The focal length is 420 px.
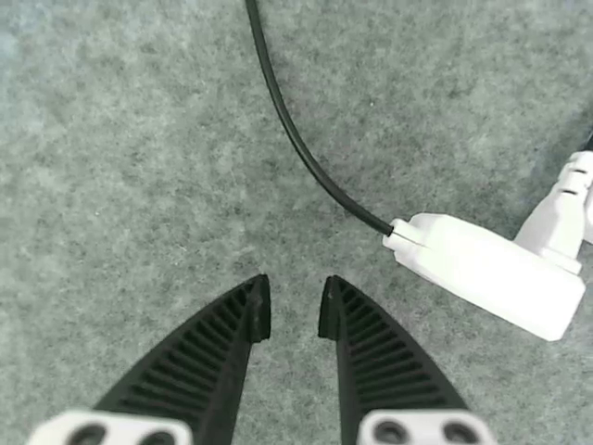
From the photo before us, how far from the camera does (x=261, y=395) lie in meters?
0.150

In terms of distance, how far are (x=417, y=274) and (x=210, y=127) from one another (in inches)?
3.54

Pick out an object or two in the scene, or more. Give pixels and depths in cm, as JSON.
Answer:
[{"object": "white socket block", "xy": [491, 268], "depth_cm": 12.3}]

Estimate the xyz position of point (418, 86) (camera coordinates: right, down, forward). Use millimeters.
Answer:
(40, -48, 148)

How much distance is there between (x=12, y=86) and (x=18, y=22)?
22 mm

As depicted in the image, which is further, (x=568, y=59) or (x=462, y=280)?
(x=568, y=59)

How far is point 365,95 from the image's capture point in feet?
0.483

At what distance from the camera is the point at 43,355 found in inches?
5.72

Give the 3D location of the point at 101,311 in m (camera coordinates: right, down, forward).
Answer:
(-0.071, 0.031, 0.146)

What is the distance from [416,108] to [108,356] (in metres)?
0.139

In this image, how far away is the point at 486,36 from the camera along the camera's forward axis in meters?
0.148

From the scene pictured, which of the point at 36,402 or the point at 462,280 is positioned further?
the point at 36,402

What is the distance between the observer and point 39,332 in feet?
0.476

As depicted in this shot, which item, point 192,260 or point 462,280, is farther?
point 192,260

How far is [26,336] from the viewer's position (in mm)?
145

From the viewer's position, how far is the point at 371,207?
0.490ft

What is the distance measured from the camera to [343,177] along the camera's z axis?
0.148 metres

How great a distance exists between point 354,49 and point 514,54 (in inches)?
2.26
